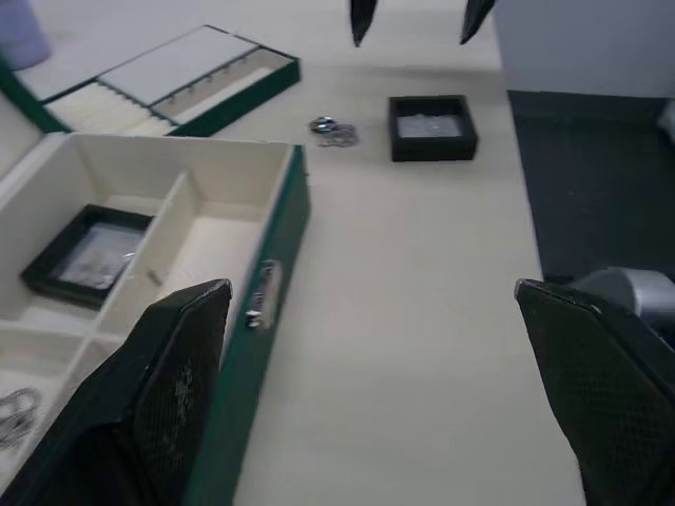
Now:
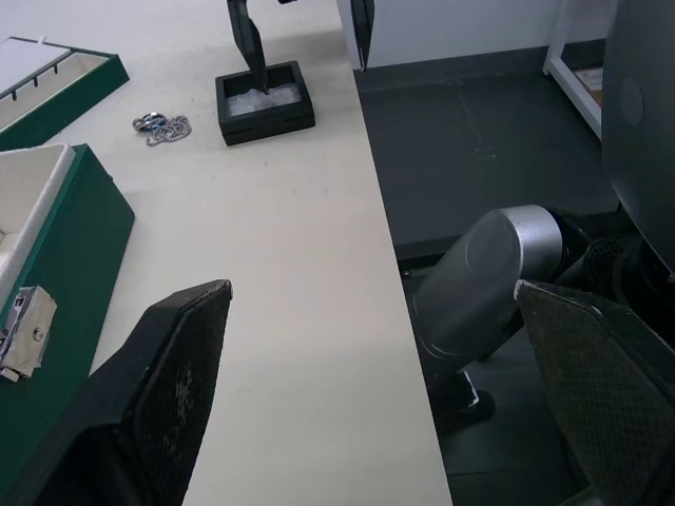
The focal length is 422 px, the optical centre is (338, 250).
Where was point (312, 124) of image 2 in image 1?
[470, 158]
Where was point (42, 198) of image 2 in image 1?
[280, 188]
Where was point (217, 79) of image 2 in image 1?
[390, 99]
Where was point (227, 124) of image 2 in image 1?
[398, 143]
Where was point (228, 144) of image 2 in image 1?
[393, 160]
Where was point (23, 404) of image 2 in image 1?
[257, 350]
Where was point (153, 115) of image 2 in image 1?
[327, 119]
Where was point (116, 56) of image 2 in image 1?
[298, 59]
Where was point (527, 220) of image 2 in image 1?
[648, 285]
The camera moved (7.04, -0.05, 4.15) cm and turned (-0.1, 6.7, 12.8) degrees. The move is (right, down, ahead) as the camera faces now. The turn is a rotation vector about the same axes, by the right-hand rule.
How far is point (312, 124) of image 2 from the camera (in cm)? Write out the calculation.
Same point in image 1: (470, 158)
Lens distortion: small
Corrected for the turn = (470, 158) rotated by (0.1, -6.7, -12.8) degrees = (395, 139)
Parallax in x = 395 − 312 = 83 px
Pixels from centre = 395 − 338 = 57 px
Depth = (focal length × move right − pixels from centre × move ahead) ÷ parallax = (422 × 7.04 − 57 × 4.15) ÷ 83 = (2970.88 − 236.55) ÷ 83 = 2734.33 ÷ 83 = 32.9 cm
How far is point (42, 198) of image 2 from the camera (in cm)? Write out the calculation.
Same point in image 1: (280, 188)
Lens distortion: small
Corrected for the turn = (280, 188) rotated by (0.1, -6.7, -12.8) degrees = (216, 206)
Parallax in x = 216 − 42 = 174 px
Pixels from centre = 216 − 338 = -122 px
Depth = (focal length × move right − pixels from centre × move ahead) ÷ parallax = (422 × 7.04 − (-122) × 4.15) ÷ 174 = (2970.88 − (-506.3)) ÷ 174 = 3477.18 ÷ 174 = 20.0 cm
